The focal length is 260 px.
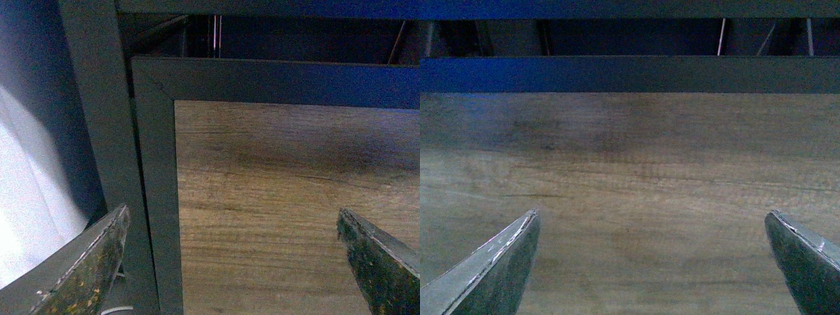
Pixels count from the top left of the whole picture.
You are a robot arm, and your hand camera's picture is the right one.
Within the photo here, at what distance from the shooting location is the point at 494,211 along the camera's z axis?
0.290 metres

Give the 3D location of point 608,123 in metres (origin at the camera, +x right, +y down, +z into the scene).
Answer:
(-0.020, -0.034, 0.244)

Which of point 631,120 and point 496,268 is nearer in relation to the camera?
point 496,268

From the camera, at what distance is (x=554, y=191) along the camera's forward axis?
10.89 inches

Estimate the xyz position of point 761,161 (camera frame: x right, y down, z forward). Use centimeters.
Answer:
(12.4, 0.0, 24.8)

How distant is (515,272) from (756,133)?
224 millimetres

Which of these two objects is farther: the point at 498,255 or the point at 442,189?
the point at 442,189

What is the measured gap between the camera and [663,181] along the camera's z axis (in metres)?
0.265

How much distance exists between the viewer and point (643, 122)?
24.1 centimetres

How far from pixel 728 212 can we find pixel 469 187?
27.8 cm

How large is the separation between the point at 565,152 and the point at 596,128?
0.041m

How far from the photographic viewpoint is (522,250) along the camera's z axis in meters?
0.085

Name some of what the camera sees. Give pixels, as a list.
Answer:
- low shelf rail (630, 74)

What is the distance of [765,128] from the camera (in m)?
0.234

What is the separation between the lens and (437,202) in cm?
29.0

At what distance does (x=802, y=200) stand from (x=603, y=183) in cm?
20.3

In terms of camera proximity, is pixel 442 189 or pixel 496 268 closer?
pixel 496 268

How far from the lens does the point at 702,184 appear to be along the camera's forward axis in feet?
0.860
